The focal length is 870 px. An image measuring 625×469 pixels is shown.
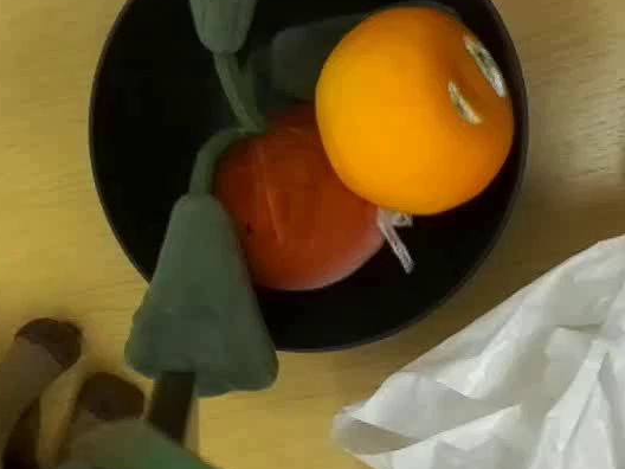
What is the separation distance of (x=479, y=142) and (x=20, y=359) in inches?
9.80

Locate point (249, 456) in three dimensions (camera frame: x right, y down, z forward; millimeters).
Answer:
(-33, 114, 440)

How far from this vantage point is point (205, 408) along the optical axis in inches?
17.31

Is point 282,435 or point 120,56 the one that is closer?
point 120,56

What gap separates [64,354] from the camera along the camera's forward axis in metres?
0.427

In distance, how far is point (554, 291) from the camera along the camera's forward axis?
0.979 ft

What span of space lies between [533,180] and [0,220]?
0.261 meters

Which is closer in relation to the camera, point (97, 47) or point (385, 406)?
point (385, 406)

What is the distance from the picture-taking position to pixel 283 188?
0.351 meters

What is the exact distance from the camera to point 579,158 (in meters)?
0.389

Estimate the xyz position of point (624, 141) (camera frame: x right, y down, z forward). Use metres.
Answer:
(0.134, -0.040, 0.384)

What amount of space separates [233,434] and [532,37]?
0.237m

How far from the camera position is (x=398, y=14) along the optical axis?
12.16 inches

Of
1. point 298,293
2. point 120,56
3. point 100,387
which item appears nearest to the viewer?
point 120,56

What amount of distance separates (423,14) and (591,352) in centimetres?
12.9

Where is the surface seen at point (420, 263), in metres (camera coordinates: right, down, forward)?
(0.047, 0.013, 0.378)

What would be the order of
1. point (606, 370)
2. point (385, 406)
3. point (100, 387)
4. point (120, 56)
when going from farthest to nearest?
point (100, 387), point (120, 56), point (385, 406), point (606, 370)

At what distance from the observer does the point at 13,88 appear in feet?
1.385

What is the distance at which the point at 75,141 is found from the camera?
0.422 meters

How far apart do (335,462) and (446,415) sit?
0.140 m

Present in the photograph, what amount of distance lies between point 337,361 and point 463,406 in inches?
4.95

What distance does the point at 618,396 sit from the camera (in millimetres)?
285
